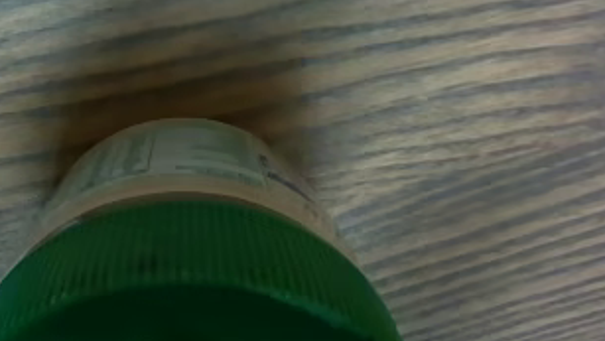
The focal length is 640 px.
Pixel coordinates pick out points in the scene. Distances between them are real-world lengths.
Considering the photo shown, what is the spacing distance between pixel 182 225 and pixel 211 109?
0.223ft

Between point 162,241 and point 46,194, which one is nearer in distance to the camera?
point 162,241

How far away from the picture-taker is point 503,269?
0.564ft

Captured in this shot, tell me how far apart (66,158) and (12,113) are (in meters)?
0.016

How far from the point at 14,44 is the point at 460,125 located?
105 millimetres

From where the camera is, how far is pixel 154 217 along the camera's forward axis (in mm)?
85

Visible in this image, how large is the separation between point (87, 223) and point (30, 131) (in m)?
0.066

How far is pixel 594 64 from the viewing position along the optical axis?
16.1 centimetres

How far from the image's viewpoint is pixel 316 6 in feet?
0.477

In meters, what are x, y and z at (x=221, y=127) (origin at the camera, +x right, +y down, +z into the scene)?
(-0.019, -0.010, 0.145)

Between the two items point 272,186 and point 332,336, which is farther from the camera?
point 272,186

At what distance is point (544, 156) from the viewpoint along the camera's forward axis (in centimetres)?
16.5

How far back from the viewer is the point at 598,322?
181 mm

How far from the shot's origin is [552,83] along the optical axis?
0.526 ft

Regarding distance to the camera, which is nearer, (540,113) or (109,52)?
(109,52)

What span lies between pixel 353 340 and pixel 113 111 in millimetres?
91

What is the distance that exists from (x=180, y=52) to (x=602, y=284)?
120mm

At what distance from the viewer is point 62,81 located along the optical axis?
13.9 centimetres

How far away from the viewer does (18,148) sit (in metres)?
0.141

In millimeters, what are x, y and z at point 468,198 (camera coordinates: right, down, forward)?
(38, 6, 165)

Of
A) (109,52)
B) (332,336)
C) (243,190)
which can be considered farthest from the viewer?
(109,52)

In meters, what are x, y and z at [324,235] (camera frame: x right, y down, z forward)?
(0.003, 0.010, 0.101)

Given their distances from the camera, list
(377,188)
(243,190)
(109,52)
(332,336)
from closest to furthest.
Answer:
(332,336)
(243,190)
(109,52)
(377,188)
